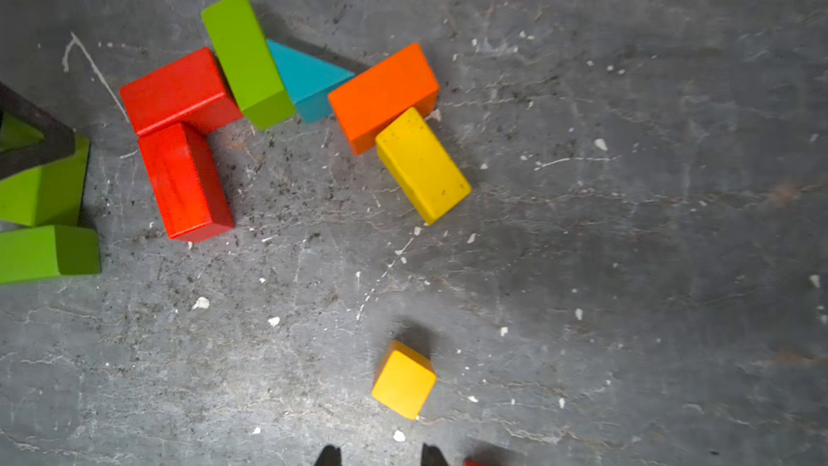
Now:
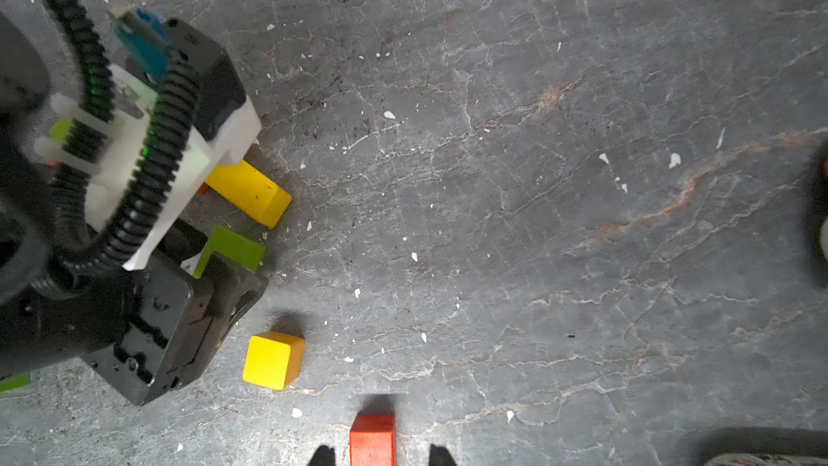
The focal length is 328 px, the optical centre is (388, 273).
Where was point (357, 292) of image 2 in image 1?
[504, 331]
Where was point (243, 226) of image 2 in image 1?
[395, 211]
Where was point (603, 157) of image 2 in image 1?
[814, 278]
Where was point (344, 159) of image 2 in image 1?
[533, 177]
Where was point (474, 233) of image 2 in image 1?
[650, 310]
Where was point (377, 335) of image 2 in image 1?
[512, 384]
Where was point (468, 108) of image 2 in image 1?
[691, 170]
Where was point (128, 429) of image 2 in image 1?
[201, 392]
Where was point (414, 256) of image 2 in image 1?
[579, 313]
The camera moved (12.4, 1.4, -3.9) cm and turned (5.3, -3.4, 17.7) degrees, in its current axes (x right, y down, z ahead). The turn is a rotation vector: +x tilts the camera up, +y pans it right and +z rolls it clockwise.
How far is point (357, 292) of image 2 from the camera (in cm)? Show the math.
Same point in image 1: (504, 331)
Lens distortion: small
Without the rotation = (504, 331) rotated by (-5.3, 3.4, -17.7) degrees = (546, 321)
Disparity in x = 546 - 357 = 189 px
Pixels from centre = 546 - 388 = 158 px
Depth = (focal length * move right - pixels from centre * move ahead) / disparity = (328 * 12.4 - 158 * (-3.9)) / 189 = (4067.2 - (-616.2)) / 189 = 4683.4 / 189 = 24.8 cm
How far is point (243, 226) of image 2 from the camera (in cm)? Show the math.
Same point in image 1: (395, 211)
Lens distortion: small
Without the rotation = (395, 211) rotated by (-5.3, 3.4, -17.7) degrees = (400, 239)
Disparity in x = 400 - 243 = 157 px
Pixels from centre = 400 - 388 = 12 px
Depth = (focal length * move right - pixels from centre * move ahead) / disparity = (328 * 12.4 - 12 * (-3.9)) / 157 = (4067.2 - (-46.8)) / 157 = 4114 / 157 = 26.2 cm
